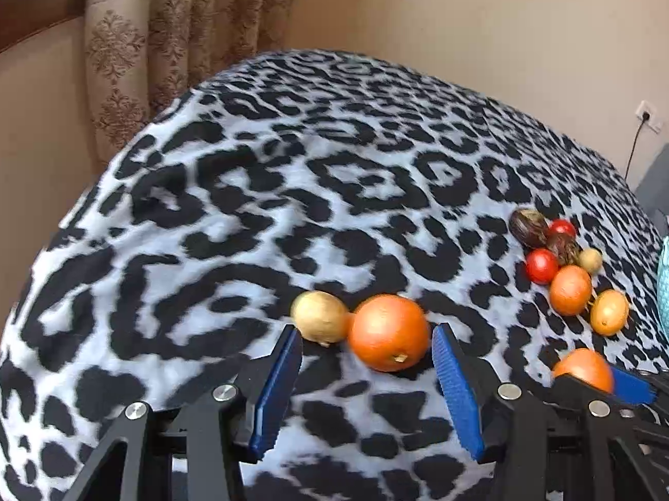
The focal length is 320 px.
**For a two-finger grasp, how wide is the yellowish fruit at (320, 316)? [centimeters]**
Around 3.1 cm

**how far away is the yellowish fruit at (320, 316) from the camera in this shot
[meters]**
Around 0.148 m

